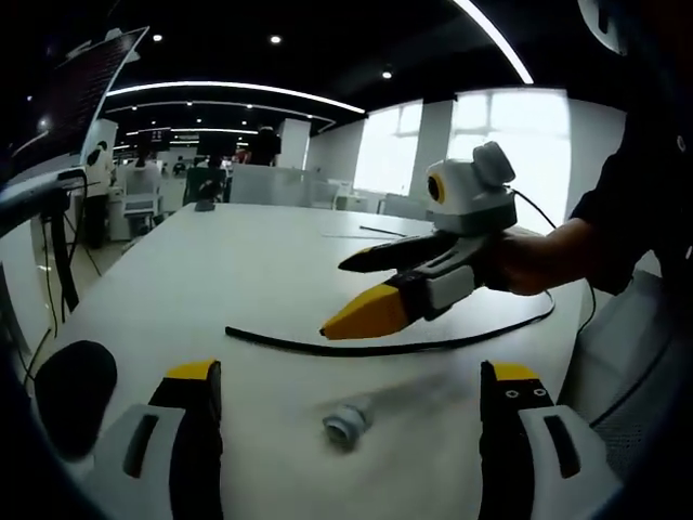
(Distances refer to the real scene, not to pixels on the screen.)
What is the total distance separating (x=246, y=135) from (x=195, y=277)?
7261 millimetres

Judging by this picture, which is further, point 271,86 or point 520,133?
point 271,86

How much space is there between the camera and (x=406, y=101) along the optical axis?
11.497 ft

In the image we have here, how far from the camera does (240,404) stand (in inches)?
4.56

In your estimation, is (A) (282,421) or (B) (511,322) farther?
(B) (511,322)

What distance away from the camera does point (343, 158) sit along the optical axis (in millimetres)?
5579

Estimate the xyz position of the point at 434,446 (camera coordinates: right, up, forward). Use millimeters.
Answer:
(54, -119, 103)

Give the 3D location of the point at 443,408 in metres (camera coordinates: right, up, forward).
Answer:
(0.070, -0.111, 0.135)

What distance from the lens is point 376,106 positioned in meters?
4.258

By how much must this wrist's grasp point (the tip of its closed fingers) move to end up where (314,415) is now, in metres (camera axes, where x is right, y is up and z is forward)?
(-0.027, -0.041, 0.007)

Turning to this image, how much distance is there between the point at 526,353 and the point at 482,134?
10.793ft

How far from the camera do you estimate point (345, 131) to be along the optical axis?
17.927ft

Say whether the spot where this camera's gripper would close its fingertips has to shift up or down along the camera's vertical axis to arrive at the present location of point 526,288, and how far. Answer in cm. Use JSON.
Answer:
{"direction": "up", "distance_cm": 3.6}

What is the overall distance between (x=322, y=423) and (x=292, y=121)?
7.334 metres

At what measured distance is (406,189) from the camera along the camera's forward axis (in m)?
3.837

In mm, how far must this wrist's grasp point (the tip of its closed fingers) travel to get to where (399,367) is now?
81

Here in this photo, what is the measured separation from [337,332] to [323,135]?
7.554 metres

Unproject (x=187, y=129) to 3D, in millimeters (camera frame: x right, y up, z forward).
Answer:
(-4881, 3961, 4713)

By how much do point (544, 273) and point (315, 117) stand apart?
22.405ft

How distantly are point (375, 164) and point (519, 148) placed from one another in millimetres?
3130

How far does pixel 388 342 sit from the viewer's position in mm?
212

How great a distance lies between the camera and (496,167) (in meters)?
0.136

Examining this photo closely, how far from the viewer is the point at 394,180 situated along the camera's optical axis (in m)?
4.098

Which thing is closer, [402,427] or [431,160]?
[402,427]

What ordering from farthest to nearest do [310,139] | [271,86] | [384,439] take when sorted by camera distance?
[310,139] → [271,86] → [384,439]

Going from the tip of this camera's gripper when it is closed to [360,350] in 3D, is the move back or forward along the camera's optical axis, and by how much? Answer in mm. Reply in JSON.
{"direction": "forward", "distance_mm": 80}

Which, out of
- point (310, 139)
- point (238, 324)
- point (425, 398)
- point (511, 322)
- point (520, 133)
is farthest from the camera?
point (310, 139)
